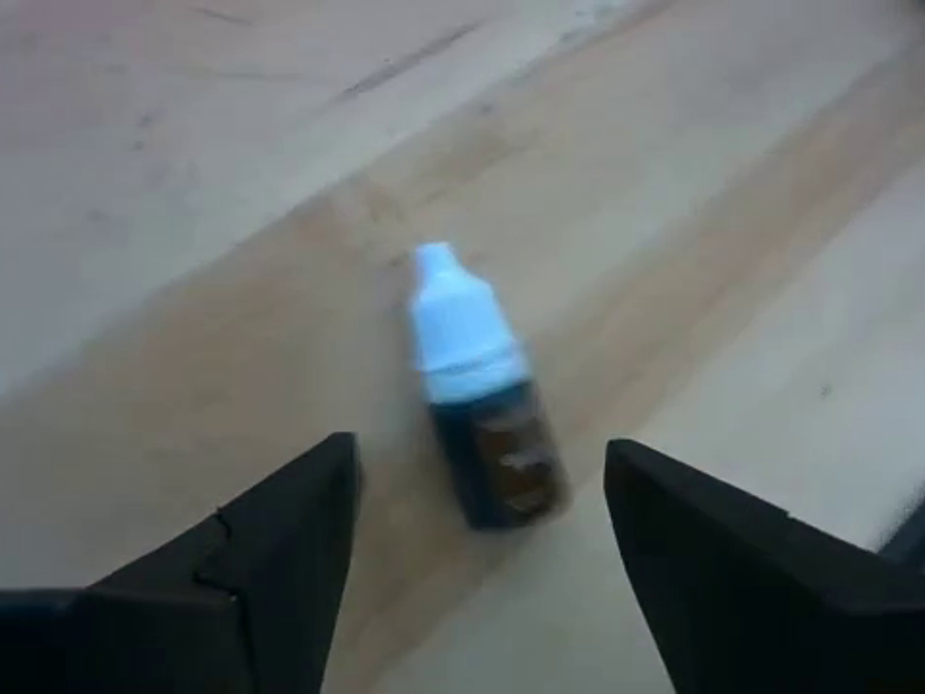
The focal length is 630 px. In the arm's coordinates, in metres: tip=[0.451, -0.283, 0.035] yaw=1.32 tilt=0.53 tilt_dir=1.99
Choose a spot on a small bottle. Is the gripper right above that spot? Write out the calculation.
Small bottle: at (478, 407)
Going straight down, the gripper lands at: (483, 461)
Gap right in the image ≈ -0.006 m
Gap up in the image ≈ 0.011 m
Image right, in the arm's axes = (cos(yaw), sin(yaw)) = (cos(1.32), sin(1.32)) = (0.248, 0.969)
Image up, in the arm's axes = (-sin(yaw), cos(yaw)) = (-0.969, 0.248)
Move = gap right × image right + gap up × image up = -0.006 × (0.248, 0.969) + 0.011 × (-0.969, 0.248) = (-0.012, -0.003) m
New position = tip + move = (0.451, -0.283) + (-0.012, -0.003) = (0.439, -0.286) m
Distance to move = √((-0.012)² + (-0.003)²) = 0.012 m
Lined up (within 0.02 m)? 0.012 < 0.02, so yes
